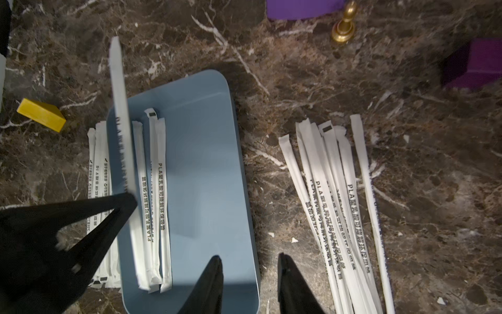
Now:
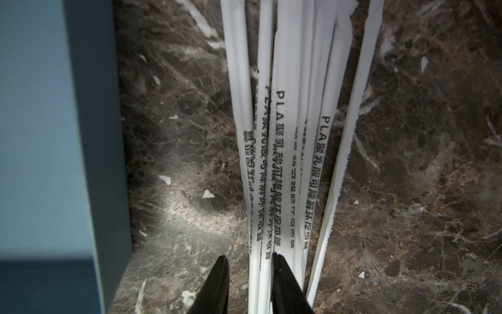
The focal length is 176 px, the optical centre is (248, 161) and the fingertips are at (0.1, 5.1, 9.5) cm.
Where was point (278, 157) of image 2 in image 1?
[326, 213]
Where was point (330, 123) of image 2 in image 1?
[355, 187]
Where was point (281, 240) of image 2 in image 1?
[345, 264]
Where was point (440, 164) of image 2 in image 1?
[466, 193]
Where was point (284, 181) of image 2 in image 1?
[334, 225]
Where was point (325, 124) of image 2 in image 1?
[350, 189]
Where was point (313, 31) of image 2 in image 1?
[326, 149]
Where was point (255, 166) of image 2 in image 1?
[315, 220]
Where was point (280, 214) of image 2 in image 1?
[338, 246]
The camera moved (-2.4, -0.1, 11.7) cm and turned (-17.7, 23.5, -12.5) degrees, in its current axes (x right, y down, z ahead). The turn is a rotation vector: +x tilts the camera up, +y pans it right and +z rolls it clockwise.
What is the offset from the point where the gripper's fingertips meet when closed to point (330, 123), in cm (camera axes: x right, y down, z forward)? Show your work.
Same point in image 1: (355, 187)
Lens distortion: small
With the camera's turn undone = (355, 187) rotated by (17.7, -23.5, 12.5) degrees = (270, 144)
Disparity in x = 270 - 330 = -60 px
Pixels from centre = 270 - 248 = 22 px
Depth = (focal length · move right - pixels from centre · move ahead) / disparity = (176 · (-2.4) - 22 · 11.7) / (-60) = (-422.4 - 257.4) / (-60) = -679.8 / (-60) = 11.3 cm
Right of the camera ≈ 5.3 cm
Down from the camera ≈ -2.2 cm
Offset = (right, down, depth) - fingertips = (5.3, -2.2, 11.3) - (0.1, 5.1, 9.5) = (5.2, -7.3, 1.8) cm
Between the fingers? no
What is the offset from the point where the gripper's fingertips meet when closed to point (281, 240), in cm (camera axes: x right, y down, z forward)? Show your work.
Same point in image 1: (345, 264)
Lens distortion: small, but non-square pixels can throw off triangulation
Depth by eye ≈ 12.4 cm
Right of the camera ≈ 2.3 cm
Down from the camera ≈ 5.2 cm
Offset = (right, down, depth) - fingertips = (2.3, 5.2, 12.4) - (0.1, 5.1, 9.5) = (2.2, 0.1, 2.9) cm
Between the fingers? no
